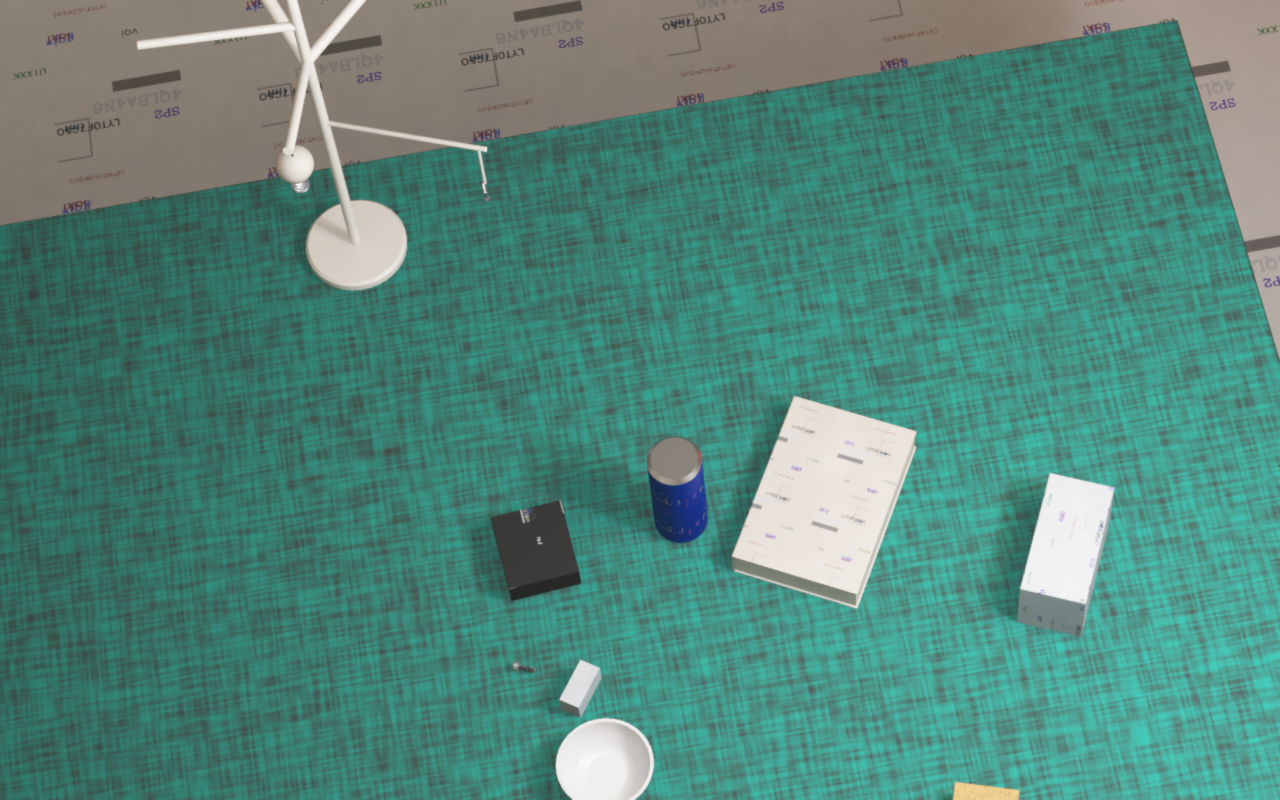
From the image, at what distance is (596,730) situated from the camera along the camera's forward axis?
3.108 meters

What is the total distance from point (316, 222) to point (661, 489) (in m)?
0.533

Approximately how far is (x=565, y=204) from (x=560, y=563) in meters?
0.431

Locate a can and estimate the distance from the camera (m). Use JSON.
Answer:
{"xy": [677, 489], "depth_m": 3.112}

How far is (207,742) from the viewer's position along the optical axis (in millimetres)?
3149

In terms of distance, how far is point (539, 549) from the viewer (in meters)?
3.193

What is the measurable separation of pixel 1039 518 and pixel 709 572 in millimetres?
328

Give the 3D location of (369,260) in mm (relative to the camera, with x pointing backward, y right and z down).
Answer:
(-3381, -280, -144)

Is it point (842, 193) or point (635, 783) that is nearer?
point (635, 783)

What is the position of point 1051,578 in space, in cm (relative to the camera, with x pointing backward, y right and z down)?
(-309.1, 38.9, 16.9)

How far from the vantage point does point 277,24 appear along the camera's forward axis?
3045 millimetres

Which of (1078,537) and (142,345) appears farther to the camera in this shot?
(142,345)

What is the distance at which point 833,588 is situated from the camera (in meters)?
3.157

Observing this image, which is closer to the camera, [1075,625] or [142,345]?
[1075,625]

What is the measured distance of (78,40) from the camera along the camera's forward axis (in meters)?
4.345

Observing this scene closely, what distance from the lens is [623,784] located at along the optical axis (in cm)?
309.7

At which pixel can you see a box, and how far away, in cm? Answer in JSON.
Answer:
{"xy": [536, 550], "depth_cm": 319.3}

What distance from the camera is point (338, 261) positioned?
3.383 m

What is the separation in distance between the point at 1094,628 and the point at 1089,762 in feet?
0.456
